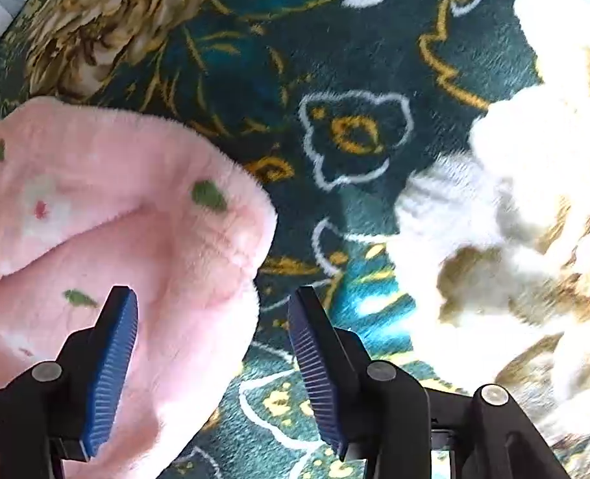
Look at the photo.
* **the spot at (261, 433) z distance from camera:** 6.8 inches
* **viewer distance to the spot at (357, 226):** 6.6 inches
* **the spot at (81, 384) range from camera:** 2.8 inches
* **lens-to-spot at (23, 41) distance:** 12.0 inches
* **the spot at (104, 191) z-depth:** 6.5 inches
